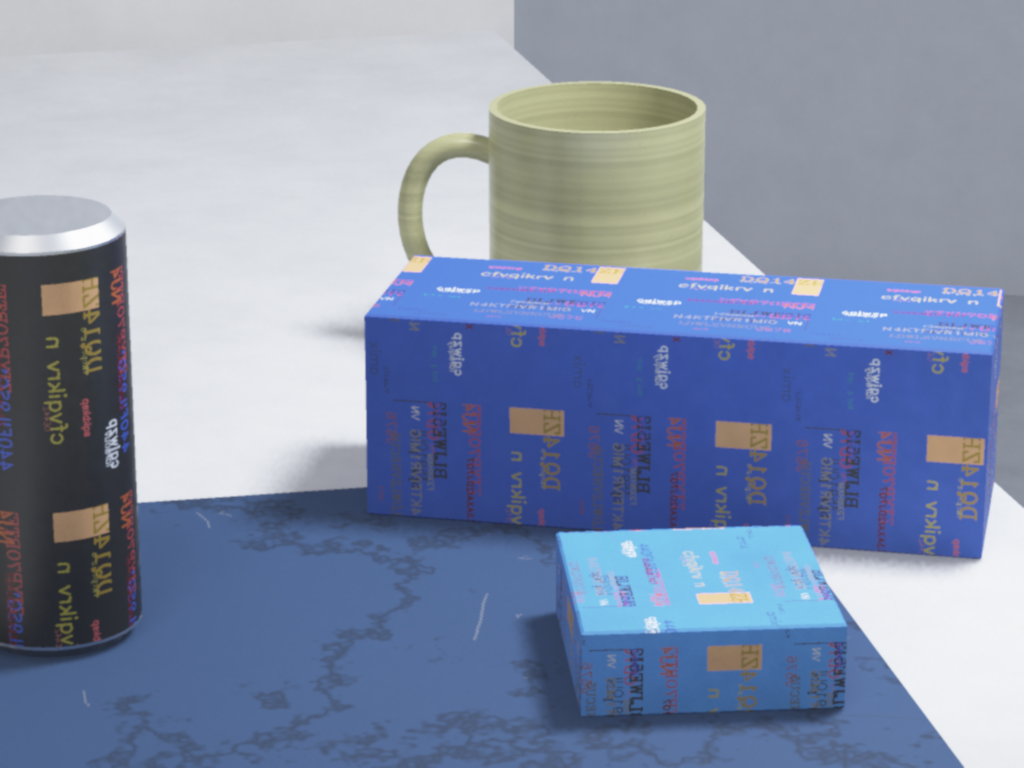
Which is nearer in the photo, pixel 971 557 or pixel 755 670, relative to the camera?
pixel 755 670

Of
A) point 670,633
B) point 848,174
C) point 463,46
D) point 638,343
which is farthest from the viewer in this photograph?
point 848,174

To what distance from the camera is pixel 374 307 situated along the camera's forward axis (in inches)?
41.38

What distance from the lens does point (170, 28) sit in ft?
5.745

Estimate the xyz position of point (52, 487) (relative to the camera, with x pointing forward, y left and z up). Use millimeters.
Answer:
(932, 137, -31)

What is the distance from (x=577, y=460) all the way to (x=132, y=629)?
0.166 metres

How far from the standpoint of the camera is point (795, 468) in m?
1.031

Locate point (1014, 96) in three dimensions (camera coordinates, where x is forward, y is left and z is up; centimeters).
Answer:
(373.1, -60.1, 34.4)

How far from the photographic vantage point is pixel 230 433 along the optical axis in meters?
1.146

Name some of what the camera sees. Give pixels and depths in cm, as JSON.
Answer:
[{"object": "box", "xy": [698, 621], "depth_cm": 91.1}]

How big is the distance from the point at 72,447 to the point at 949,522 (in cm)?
29.2

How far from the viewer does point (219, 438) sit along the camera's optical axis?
3.745 feet

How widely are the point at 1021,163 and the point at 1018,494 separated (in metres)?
0.710

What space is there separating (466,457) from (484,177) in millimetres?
452

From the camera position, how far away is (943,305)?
1053mm

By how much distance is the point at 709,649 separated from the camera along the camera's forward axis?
908 mm

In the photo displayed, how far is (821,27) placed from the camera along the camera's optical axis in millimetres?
3746

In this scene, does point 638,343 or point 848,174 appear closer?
point 638,343
